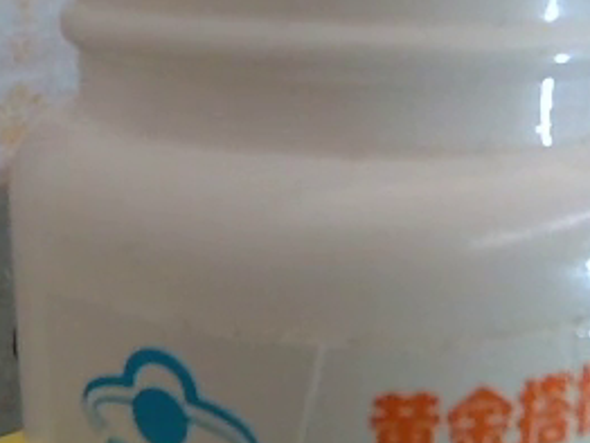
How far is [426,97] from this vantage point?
0.048 meters

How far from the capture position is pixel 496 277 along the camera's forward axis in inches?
1.87

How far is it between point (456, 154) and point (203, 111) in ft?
0.047

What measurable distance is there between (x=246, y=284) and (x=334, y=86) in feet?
0.038

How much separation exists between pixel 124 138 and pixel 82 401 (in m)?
0.016

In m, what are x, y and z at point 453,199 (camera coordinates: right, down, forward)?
(0.009, -0.001, 0.048)

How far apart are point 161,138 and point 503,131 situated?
0.065 feet

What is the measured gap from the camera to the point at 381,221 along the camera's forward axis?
0.154 feet

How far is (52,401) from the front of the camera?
0.057 metres

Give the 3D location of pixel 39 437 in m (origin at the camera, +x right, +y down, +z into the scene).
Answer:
(-0.017, 0.014, 0.060)

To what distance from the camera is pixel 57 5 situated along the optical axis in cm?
62.7

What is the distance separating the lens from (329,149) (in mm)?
49

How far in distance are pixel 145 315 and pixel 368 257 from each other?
0.043ft

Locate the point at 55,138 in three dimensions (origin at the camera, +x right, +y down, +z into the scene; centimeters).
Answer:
(-1.5, -0.5, 5.7)

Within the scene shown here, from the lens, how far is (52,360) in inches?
2.22

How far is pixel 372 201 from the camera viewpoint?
0.047 metres

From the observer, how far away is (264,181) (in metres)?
0.048

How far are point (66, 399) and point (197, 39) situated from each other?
2.4cm
